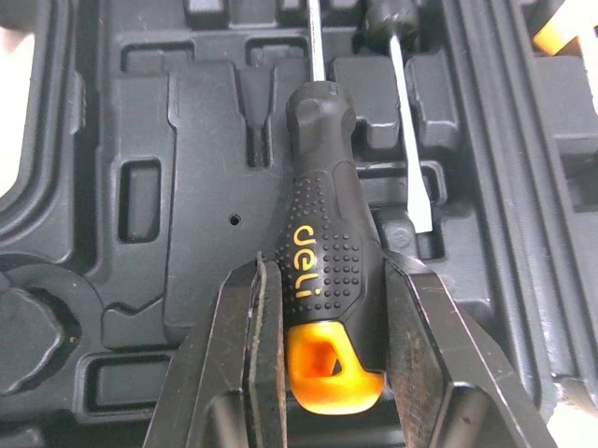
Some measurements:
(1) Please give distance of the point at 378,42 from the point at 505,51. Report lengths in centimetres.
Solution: About 4.3 cm.
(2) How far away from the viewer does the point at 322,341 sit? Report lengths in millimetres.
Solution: About 77 mm.
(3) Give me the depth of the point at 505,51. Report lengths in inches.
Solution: About 4.9 in.
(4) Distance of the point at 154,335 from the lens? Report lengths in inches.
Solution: About 4.4 in.
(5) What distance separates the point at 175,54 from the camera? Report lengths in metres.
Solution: About 0.144 m.
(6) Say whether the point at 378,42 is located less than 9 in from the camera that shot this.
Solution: Yes.
